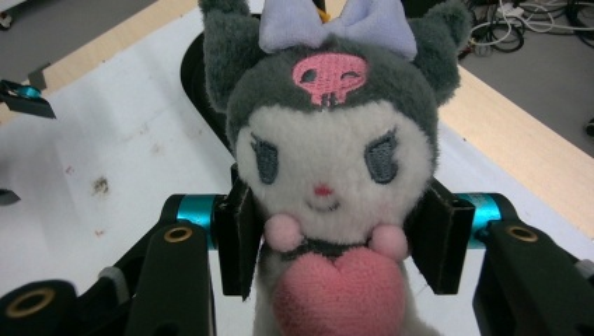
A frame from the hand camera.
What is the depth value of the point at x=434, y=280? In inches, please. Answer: 3.1
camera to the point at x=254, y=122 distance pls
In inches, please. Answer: 3.1
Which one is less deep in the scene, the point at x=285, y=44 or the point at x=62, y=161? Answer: point at x=285, y=44
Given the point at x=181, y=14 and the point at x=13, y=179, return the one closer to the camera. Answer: point at x=13, y=179
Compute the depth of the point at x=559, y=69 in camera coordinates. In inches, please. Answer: 41.8
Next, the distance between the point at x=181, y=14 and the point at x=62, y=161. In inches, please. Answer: 10.8
